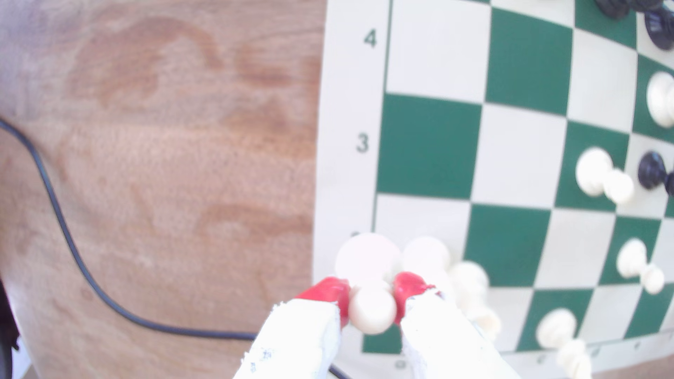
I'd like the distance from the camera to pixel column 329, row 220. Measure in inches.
About 6.4 inches.
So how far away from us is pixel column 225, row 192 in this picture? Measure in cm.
About 16.0 centimeters.
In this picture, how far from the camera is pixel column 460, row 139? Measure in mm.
About 152 millimeters.
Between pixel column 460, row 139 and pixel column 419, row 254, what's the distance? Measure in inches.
About 1.8 inches.
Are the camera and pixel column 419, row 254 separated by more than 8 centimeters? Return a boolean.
True
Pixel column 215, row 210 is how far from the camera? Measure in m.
About 0.162 meters.
